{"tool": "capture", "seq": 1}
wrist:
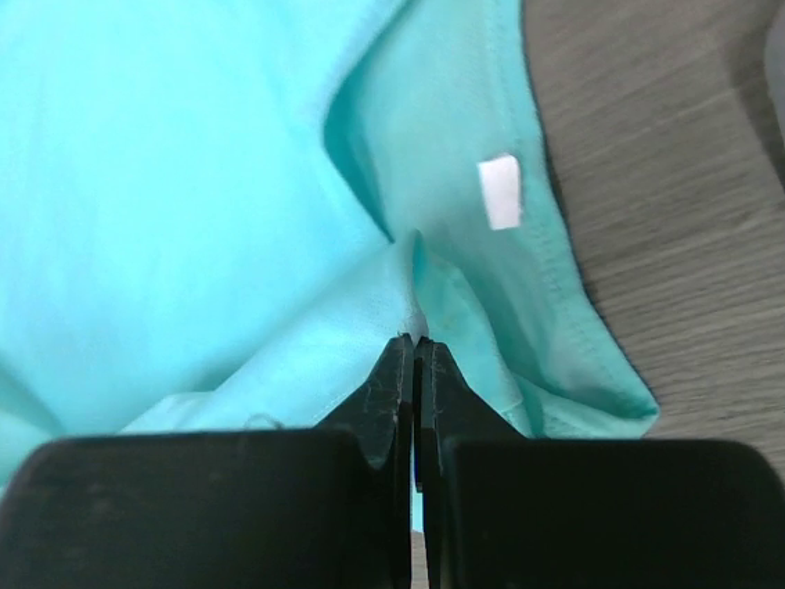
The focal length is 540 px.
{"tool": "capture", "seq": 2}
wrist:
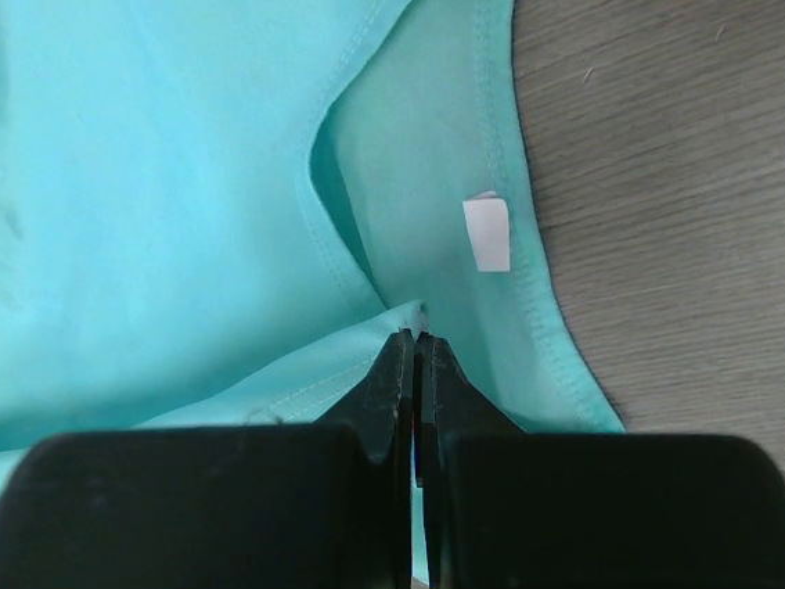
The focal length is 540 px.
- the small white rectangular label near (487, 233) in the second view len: 29 millimeters.
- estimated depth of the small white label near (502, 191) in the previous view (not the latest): 196 millimeters.
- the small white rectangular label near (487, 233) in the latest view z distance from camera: 197 millimeters.
